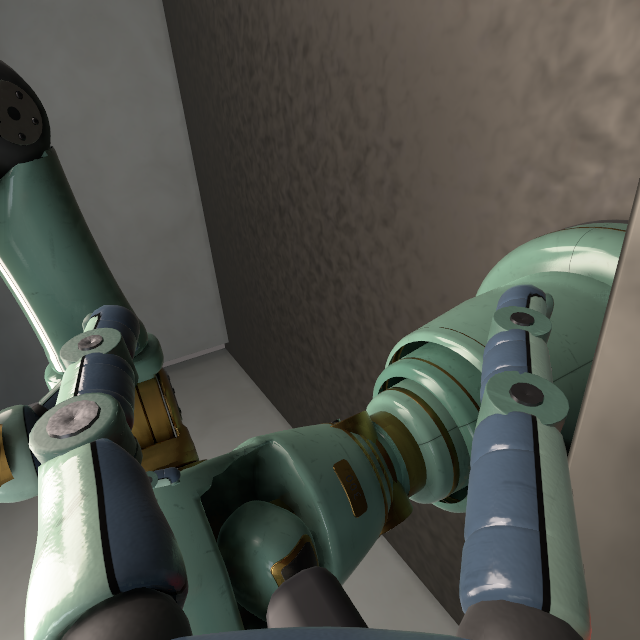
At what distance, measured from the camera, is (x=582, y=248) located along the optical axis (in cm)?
66.7

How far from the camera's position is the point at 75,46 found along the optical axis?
2.587 meters

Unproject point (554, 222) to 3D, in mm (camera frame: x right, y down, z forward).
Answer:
(518, -215, 860)

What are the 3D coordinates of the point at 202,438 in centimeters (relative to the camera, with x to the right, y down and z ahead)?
(-86.0, 86.8, 285.1)

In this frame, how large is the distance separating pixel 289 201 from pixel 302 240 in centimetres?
20.4

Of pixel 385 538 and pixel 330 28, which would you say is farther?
pixel 385 538

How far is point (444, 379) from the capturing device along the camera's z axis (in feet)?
1.714

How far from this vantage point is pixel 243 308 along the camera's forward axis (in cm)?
312.3

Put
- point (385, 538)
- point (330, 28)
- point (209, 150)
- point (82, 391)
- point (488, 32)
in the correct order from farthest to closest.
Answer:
point (209, 150) → point (385, 538) → point (330, 28) → point (488, 32) → point (82, 391)

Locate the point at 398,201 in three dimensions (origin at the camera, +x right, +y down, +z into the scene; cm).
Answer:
(25.5, -38.5, 126.4)

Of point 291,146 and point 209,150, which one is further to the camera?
point 209,150

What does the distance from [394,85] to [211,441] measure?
2.501 meters

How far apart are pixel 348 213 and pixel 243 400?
2.164 metres

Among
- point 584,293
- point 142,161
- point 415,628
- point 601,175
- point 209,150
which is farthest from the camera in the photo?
point 142,161

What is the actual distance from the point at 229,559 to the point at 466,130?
104.0 cm

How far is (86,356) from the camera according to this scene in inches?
2.89

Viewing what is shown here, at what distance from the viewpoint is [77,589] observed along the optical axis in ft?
0.126

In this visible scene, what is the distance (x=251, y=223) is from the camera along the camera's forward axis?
8.039ft

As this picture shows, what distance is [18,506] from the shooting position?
2.409 meters

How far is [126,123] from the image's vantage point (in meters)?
2.869

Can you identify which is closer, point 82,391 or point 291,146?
point 82,391

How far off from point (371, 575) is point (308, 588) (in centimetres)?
213.5

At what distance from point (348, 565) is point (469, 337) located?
1.063 ft
